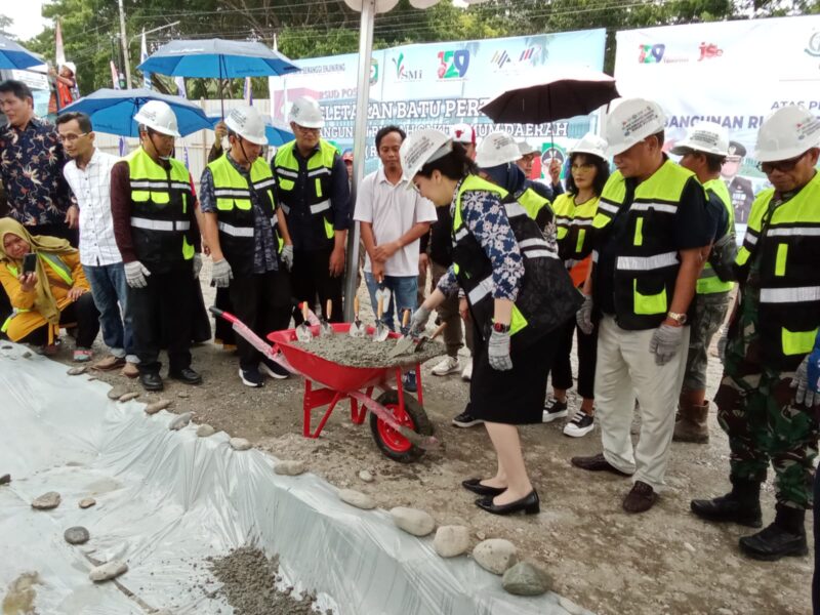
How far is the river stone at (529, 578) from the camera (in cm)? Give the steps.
Opposite edges: (501, 580), (551, 580)
Real span ≈ 18.1 cm
Apparent span = 551 - 501 = 50 px
Focal length ≈ 590 px
Depth = focal length * real span / apparent span = 590 * 18.1 / 50 = 213.6 cm
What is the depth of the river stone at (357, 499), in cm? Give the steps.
Opposite edges: (337, 493), (376, 504)
Real span ≈ 18.1 cm
Apparent span = sqrt((376 - 337)^2 + (504 - 493)^2) = 41 px
Depth = focal length * real span / apparent span = 590 * 18.1 / 41 = 260.5 cm
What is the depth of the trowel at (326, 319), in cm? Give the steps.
Opposite edges: (327, 299), (326, 336)
Real span ≈ 22.4 cm
Apparent span = sqrt((327 - 326)^2 + (336 - 299)^2) = 37 px
Depth = focal length * real span / apparent span = 590 * 22.4 / 37 = 357.2 cm
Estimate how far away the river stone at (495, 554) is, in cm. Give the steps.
Opposite edges: (471, 556), (518, 556)
Real span ≈ 17.7 cm
Apparent span = 518 - 471 = 47 px
Depth = focal length * real span / apparent span = 590 * 17.7 / 47 = 222.2 cm
